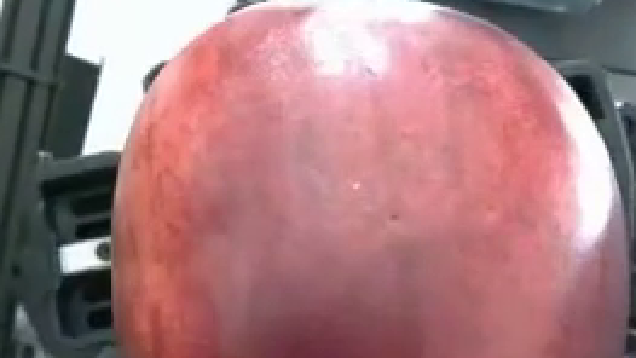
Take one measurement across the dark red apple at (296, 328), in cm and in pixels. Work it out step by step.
Actual span ≈ 5.5 cm
Edges: (119, 328), (625, 328)
Apparent span = 625 − 119 = 506 px
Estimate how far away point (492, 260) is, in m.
0.078
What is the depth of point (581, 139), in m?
0.087
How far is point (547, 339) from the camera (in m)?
0.079
